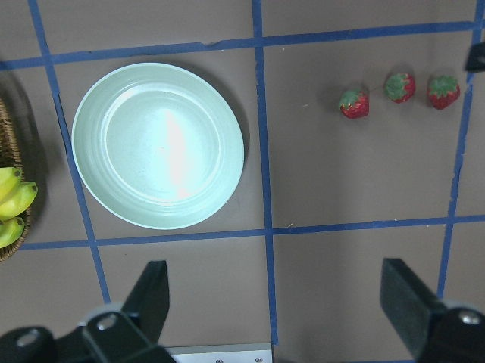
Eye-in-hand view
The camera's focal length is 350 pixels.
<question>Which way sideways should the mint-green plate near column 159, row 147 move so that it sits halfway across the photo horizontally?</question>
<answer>right</answer>
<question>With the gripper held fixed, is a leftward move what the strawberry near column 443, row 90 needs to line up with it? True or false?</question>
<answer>true</answer>
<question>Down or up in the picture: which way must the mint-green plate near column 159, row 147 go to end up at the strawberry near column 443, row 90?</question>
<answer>up</answer>
